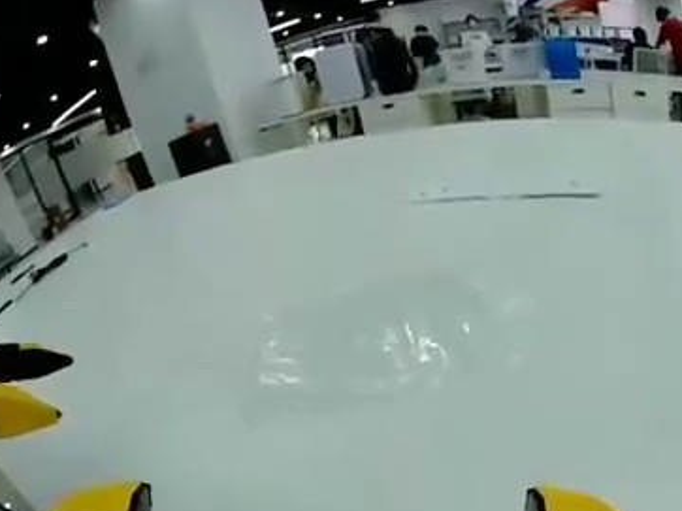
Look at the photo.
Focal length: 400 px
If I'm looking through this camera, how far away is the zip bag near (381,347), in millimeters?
317 mm.
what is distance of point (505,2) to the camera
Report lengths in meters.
4.996 m.
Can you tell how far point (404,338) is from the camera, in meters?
0.320 m.
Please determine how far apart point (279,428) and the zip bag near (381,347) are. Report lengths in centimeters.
10.6 cm.
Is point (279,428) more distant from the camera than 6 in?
Yes.
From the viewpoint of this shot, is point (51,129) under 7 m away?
Yes.
